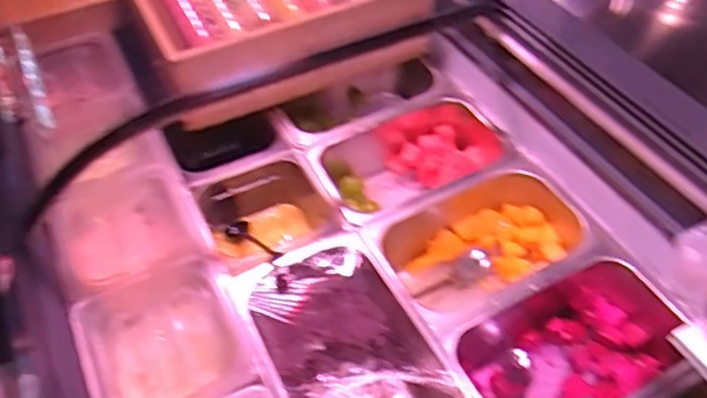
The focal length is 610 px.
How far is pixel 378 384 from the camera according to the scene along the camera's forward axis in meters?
0.726

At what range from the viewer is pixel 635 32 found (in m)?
1.092

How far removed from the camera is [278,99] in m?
0.895

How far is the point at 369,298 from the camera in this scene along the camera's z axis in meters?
0.714

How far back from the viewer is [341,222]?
0.771m

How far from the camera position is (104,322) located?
680 mm

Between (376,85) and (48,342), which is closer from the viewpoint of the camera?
(48,342)

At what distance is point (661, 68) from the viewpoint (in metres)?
1.108

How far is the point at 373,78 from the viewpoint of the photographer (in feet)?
3.455

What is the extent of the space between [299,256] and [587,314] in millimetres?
355

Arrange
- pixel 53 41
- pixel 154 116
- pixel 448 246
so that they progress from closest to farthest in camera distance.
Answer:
pixel 154 116, pixel 448 246, pixel 53 41

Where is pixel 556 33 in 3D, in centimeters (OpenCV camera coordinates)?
(31.8, -26.0, 95.7)

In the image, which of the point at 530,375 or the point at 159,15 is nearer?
the point at 530,375

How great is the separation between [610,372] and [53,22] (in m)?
0.963

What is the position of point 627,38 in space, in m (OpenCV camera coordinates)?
(0.496, -0.290, 1.101)

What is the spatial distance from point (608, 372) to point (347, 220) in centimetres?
36.1

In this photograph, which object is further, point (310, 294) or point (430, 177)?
point (430, 177)

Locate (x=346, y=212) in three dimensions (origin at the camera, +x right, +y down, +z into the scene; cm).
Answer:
(-1.0, 1.9, 81.6)

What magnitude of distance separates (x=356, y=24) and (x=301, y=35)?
8.5cm

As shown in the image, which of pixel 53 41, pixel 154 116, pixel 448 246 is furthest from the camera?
pixel 53 41

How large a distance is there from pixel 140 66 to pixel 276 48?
388 mm

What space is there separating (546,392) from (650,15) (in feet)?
2.375

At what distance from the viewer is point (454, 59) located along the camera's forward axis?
0.941m
